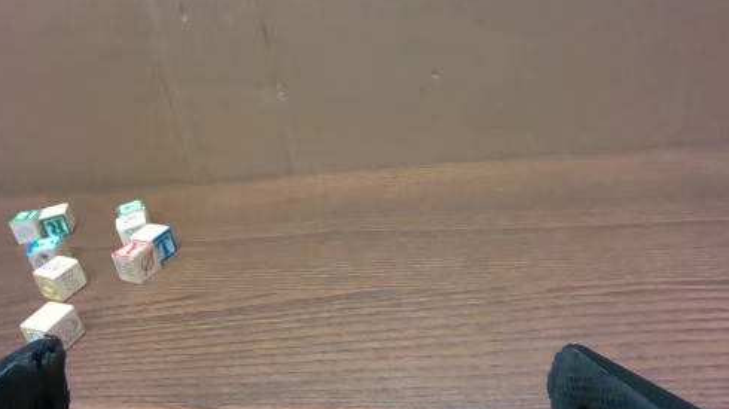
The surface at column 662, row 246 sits 0.423 metres from the camera.
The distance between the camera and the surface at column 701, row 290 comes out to 0.371 metres.
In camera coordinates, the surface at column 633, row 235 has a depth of 0.441 metres.
